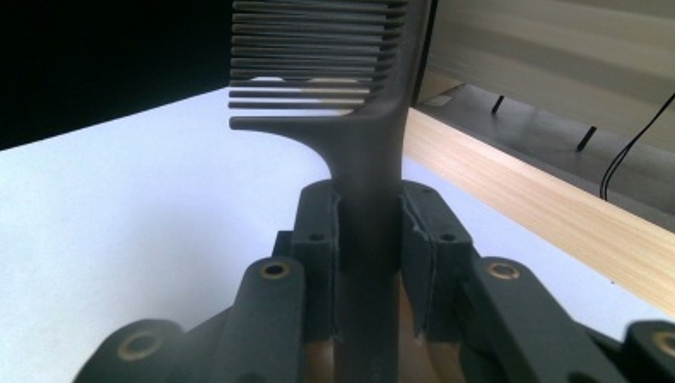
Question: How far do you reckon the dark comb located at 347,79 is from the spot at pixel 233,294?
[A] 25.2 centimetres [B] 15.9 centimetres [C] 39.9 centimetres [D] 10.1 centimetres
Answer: B

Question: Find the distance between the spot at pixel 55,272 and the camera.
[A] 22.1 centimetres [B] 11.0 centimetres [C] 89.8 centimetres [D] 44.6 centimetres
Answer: A

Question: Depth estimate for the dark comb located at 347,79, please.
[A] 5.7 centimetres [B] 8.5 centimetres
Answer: B

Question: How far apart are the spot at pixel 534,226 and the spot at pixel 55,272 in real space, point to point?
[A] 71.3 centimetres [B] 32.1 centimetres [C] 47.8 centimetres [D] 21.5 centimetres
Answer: B

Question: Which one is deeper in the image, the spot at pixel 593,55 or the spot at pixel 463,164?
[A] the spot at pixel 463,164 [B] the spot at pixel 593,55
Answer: B

